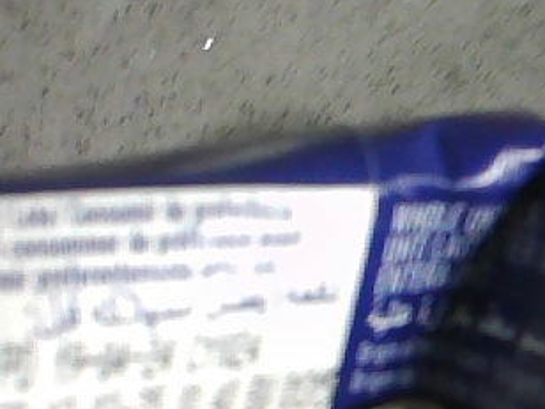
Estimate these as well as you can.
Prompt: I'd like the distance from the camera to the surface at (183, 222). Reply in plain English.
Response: Looks like 6.2 cm.

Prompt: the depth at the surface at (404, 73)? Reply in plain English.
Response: About 39.0 cm.

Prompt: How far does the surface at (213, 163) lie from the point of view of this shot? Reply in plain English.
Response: 6.4 cm or so.

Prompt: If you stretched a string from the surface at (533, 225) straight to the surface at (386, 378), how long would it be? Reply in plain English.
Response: The distance is about 1.8 cm.

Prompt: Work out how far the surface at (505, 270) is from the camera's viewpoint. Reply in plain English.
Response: I'd estimate 7.4 cm.

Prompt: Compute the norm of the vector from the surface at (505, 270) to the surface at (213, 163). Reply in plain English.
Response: Just about 2.8 cm.

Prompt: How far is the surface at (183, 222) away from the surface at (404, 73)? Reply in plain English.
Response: ~33.9 cm

